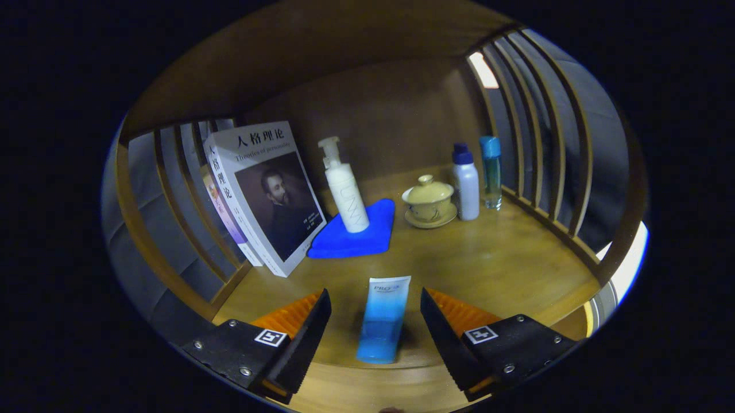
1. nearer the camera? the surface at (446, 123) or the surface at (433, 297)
surface at (433, 297)
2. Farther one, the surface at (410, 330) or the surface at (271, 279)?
surface at (271, 279)
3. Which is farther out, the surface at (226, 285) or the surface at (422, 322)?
surface at (226, 285)
